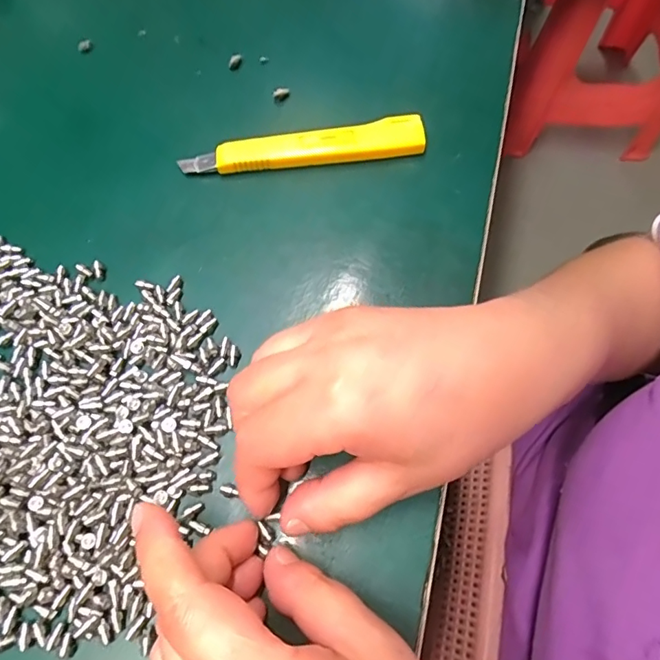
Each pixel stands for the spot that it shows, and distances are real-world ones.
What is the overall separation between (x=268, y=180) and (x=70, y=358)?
136 millimetres

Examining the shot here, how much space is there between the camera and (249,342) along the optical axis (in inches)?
9.59

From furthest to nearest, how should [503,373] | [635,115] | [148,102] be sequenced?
[635,115] > [148,102] > [503,373]

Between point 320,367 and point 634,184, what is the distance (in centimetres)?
133.6

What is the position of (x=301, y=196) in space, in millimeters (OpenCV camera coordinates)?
(-15, -72, 266)

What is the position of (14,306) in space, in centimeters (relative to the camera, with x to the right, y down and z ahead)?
(-15.8, -1.2, 24.8)

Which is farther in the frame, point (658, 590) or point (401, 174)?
point (401, 174)

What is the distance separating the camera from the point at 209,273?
257 mm

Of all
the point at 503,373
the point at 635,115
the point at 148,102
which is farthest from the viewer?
the point at 635,115

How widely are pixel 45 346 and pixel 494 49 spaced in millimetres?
306

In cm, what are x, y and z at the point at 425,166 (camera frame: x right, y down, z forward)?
(5.3, -9.1, 27.5)

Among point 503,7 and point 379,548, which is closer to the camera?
point 379,548

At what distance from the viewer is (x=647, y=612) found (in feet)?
0.624

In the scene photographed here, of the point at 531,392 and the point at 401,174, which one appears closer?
the point at 531,392

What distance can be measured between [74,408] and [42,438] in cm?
1.8

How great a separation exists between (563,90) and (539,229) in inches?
15.45

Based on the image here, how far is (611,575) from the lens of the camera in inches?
8.27

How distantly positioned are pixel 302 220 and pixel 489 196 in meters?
0.101

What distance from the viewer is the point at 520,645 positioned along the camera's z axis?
0.301 metres

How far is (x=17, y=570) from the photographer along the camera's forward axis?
0.204 meters

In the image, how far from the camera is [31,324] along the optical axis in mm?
246

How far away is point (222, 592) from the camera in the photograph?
0.155 meters

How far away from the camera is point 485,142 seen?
0.278 m
